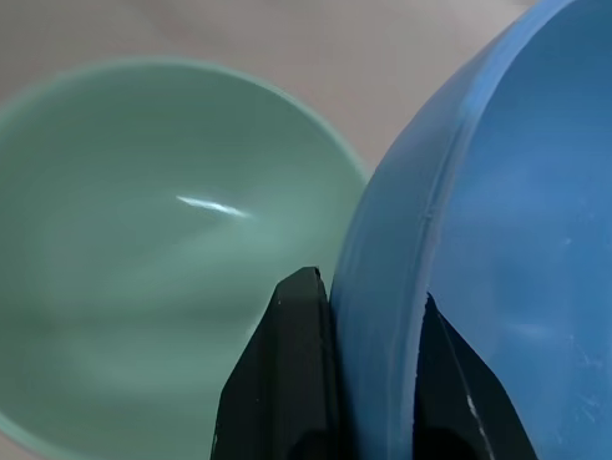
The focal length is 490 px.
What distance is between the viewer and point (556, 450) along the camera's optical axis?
0.142m

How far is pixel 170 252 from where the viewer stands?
179mm

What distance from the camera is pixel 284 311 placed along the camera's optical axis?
7.4 centimetres

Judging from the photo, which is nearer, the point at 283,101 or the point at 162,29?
the point at 283,101

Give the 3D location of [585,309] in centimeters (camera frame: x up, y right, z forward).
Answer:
(-2.4, 8.4, 15.0)

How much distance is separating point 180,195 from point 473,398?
0.142m

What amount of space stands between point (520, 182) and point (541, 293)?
3.5 centimetres

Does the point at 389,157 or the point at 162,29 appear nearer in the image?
the point at 389,157

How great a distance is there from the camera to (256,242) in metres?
0.191

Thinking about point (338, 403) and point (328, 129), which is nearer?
point (338, 403)

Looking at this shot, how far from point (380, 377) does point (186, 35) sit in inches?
9.50

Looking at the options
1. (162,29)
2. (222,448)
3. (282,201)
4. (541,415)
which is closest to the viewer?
(222,448)

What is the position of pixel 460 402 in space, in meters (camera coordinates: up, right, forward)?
(-0.022, 0.020, 0.063)

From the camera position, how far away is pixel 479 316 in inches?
5.26

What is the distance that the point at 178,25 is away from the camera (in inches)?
10.16

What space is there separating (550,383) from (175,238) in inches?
5.19

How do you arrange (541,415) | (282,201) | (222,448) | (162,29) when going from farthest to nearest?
(162,29)
(282,201)
(541,415)
(222,448)

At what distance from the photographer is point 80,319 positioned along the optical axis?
0.514 ft

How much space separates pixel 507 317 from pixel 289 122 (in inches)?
3.76

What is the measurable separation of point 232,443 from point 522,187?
0.106 meters

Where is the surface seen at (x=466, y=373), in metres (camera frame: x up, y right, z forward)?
(-0.019, 0.021, 0.067)

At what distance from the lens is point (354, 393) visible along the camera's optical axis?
0.066 metres

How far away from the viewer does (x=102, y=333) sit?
0.158 m
